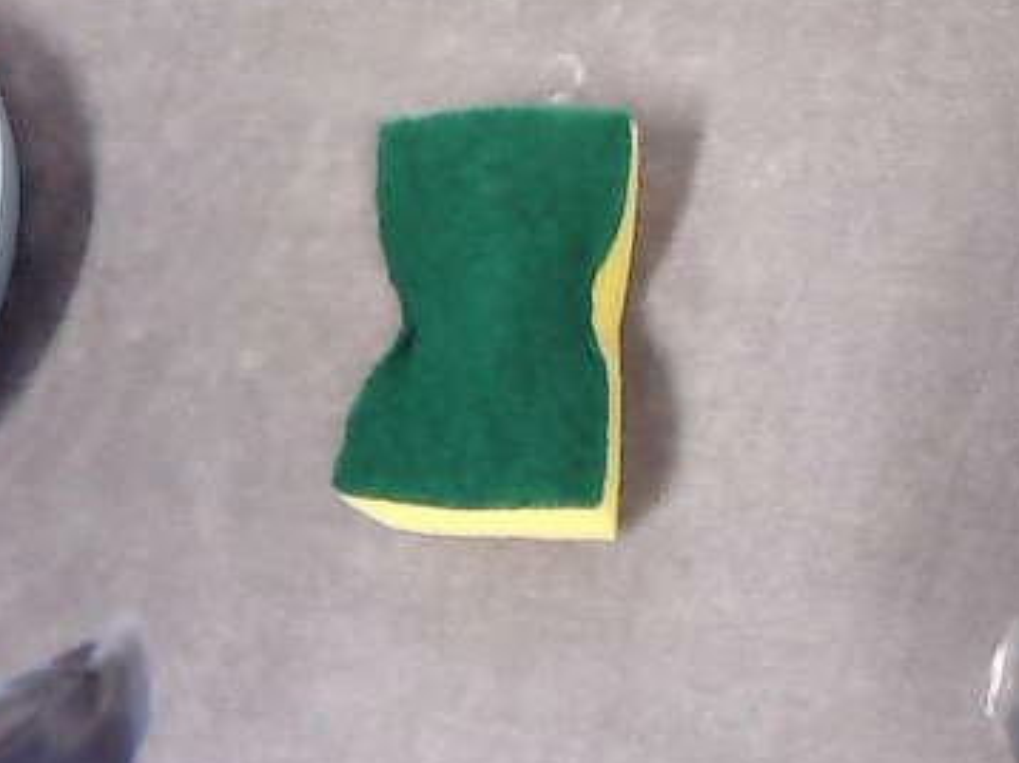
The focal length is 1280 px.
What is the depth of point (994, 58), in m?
0.32
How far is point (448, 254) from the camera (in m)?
0.31
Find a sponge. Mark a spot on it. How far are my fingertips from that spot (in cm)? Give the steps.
Where the fingertips would meet: pixel (579, 659), depth ≈ 13.4 cm
Sponge: pixel (493, 323), depth ≈ 30.1 cm
Ahead = object depth - fingertip depth = 30.1 - 13.4 = 16.7 cm
Right of the fingertips ≈ -2.0 cm
Down from the fingertips ≈ -4.7 cm
Straight-line distance = sqrt(ahead^2 + right^2 + down^2) = sqrt(16.7^2 + (-2.0)^2 + (-4.7)^2) = 17.5 cm
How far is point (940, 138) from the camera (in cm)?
32.0
